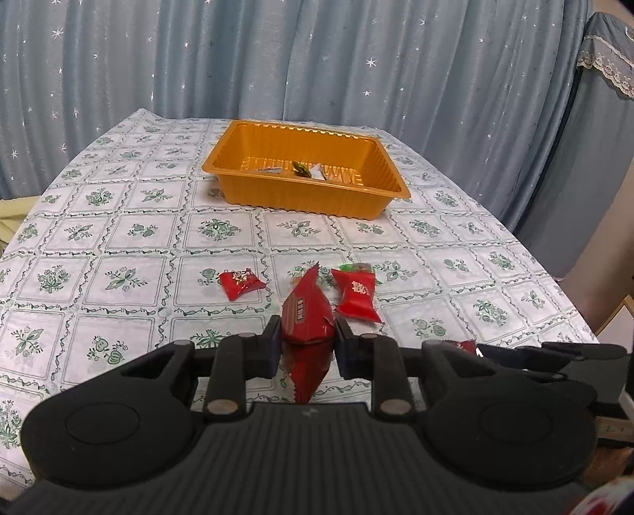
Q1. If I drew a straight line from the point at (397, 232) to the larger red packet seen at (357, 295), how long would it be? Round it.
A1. Around 0.18 metres

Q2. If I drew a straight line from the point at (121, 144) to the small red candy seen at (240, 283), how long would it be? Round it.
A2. Around 0.51 metres

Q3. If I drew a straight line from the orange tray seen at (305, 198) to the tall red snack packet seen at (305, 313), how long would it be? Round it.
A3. Around 0.27 metres

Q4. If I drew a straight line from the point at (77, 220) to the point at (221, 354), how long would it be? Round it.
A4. Around 0.39 metres

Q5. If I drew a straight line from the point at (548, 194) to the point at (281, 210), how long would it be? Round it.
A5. Around 1.28 metres

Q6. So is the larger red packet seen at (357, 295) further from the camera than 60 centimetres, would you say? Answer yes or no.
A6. No

